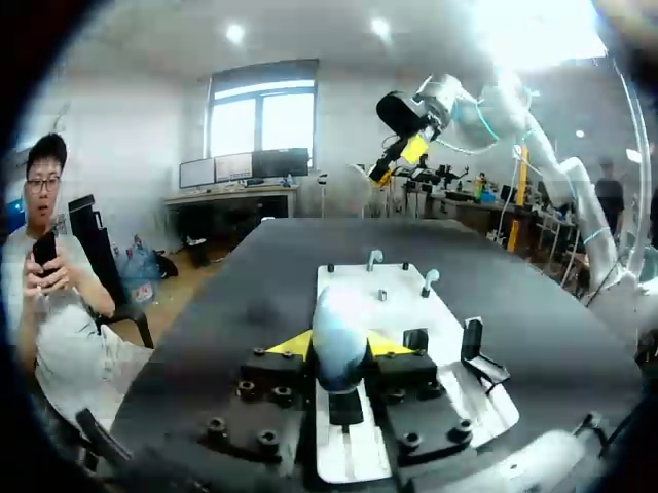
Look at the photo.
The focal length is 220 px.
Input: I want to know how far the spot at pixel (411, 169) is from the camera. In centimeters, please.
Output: 174.9 centimeters
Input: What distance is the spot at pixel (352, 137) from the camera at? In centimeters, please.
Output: 246.9 centimeters
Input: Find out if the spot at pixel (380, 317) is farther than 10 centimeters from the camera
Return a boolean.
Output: true
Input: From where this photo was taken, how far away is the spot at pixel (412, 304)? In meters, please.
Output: 0.249 meters
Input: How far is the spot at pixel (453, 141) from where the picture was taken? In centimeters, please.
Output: 235.3 centimeters
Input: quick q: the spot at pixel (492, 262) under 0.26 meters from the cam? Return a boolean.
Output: false
